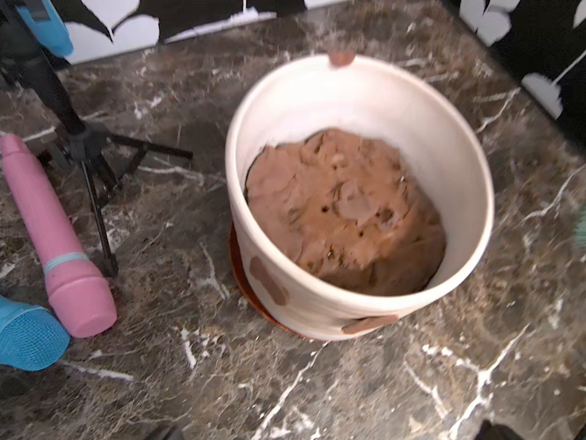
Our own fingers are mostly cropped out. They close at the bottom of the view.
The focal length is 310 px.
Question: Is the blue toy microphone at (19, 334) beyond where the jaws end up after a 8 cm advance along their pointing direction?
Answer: Yes

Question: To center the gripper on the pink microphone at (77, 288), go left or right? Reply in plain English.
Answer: Relative to the gripper, the pink microphone at (77, 288) is on the left.

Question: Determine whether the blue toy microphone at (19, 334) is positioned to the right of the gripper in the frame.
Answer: No

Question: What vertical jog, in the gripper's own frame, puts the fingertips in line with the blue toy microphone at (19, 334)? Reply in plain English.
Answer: In the gripper's own frame, the vertical correction needed to align with the blue toy microphone at (19, 334) is 7.4 cm down.

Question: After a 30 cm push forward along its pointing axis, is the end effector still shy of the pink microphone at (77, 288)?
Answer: No

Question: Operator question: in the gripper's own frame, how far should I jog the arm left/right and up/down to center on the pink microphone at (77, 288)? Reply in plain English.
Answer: The in-plane displacement from the gripper axis to the pink microphone at (77, 288) amounts to 22.5 cm left and 5.4 cm down.

